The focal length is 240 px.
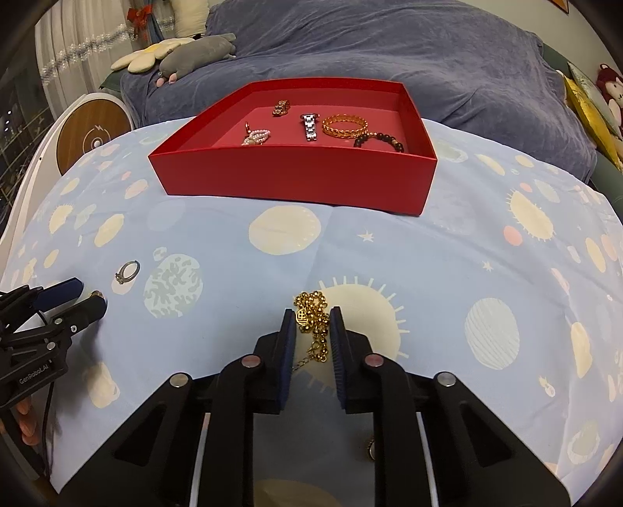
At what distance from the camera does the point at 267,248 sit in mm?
158

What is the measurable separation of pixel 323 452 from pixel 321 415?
0.066 ft

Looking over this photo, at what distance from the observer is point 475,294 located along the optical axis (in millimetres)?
126

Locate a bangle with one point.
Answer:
(345, 126)

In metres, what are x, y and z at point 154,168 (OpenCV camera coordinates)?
(-0.147, -0.079, 0.179)

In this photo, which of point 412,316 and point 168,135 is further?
point 168,135

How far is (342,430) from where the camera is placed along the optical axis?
0.09 metres

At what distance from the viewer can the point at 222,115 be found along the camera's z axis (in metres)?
0.27

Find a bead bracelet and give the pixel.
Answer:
(379, 137)

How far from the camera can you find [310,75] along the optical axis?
626 mm

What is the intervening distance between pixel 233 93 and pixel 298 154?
228 mm

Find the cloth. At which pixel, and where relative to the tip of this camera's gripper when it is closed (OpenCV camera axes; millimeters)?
[389, 254], offset (49, -36, 20)

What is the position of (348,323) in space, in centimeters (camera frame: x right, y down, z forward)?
(1.9, 3.8, 12.4)

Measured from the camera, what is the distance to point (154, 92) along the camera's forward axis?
0.78 meters

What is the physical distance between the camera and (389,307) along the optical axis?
128 mm

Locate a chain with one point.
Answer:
(313,316)

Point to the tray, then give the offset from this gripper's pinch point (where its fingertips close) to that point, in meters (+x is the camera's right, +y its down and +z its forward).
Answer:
(292,175), offset (-0.015, -0.091, 0.034)

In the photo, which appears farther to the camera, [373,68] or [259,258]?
[373,68]

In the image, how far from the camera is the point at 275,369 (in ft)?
0.25

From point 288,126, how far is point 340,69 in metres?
0.55

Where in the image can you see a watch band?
[310, 127]

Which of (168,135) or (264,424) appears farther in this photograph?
(168,135)

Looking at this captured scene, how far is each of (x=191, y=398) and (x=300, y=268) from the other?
101mm
